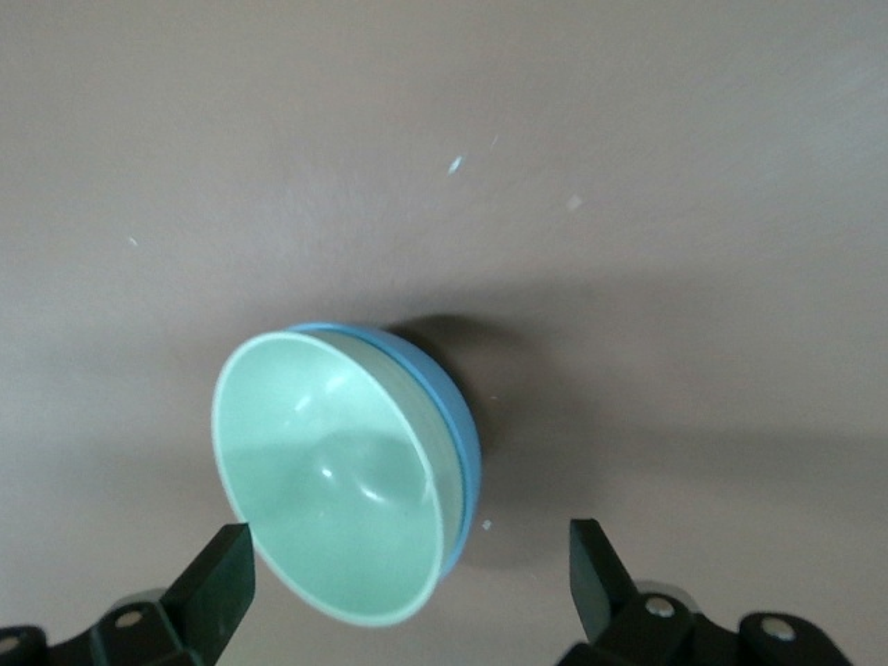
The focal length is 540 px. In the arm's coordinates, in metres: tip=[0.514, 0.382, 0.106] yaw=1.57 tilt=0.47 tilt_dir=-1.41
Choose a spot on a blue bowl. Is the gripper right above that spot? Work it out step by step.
Blue bowl: at (441, 398)
Going straight down, the gripper lands at: (522, 421)
Gap right in the picture ≈ -0.020 m
Gap up in the picture ≈ 0.021 m
Picture right, in the arm's axes = (cos(yaw), sin(yaw)) = (cos(1.57), sin(1.57)) = (0.001, 1.000)
Picture up, in the arm's axes = (-sin(yaw), cos(yaw)) = (-1.000, 0.001)
Move = gap right × picture right + gap up × picture up = -0.020 × (0.001, 1.000) + 0.021 × (-1.000, 0.001) = (-0.021, -0.020) m
Target = tip + move = (0.514, 0.382) + (-0.021, -0.020) = (0.493, 0.362) m
Distance to move = √((-0.021)² + (-0.020)²) = 0.029 m
Lined up (within 0.02 m)? 0.029 ≥ 0.02, so no
